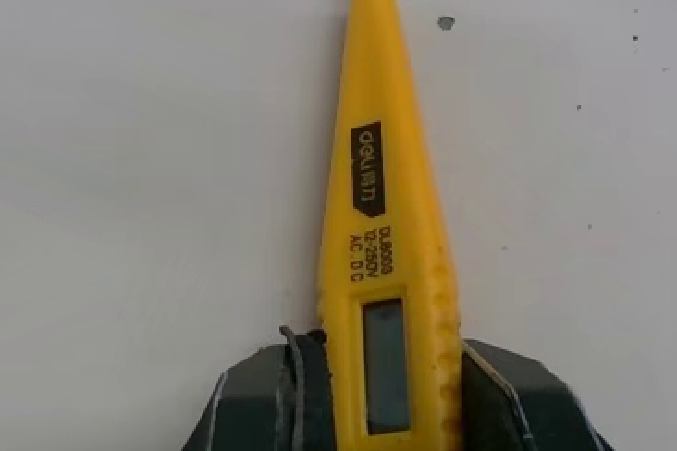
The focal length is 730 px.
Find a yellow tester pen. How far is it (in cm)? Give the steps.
Position in the image: (385, 278)
Endpoints: (328, 350), (459, 341)
Span in pixels = sqrt((459 - 328)^2 + (350 - 341)^2) = 131 px
True span ≈ 1.6 cm
Depth = focal length * true span / span in pixels = 730 * 1.6 / 131 = 8.9 cm
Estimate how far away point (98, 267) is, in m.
0.11
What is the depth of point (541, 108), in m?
0.11
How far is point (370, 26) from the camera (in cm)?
10.8
